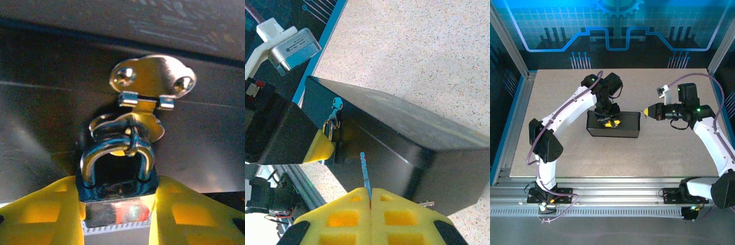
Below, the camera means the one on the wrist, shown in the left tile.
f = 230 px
The TCP, moving up or down in the tool frame to center on the padlock at (113,212), needs to go 0.1 inches down.
